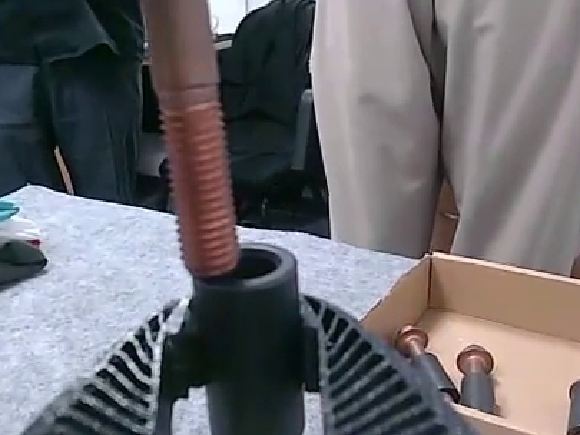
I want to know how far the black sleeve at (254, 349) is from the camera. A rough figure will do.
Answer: It's roughly 12 centimeters from the lens.
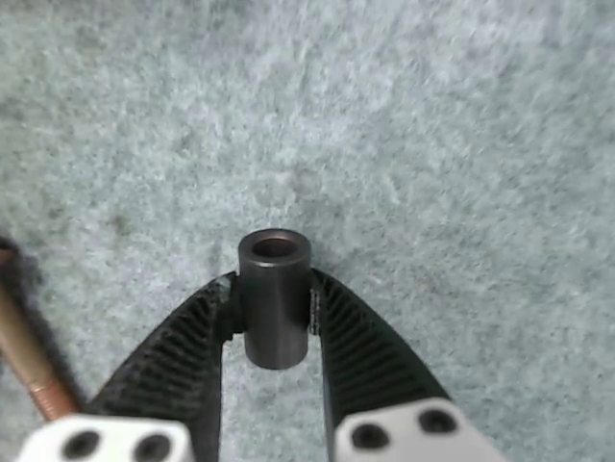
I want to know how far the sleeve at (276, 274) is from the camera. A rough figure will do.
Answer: It's roughly 11 centimeters from the lens.
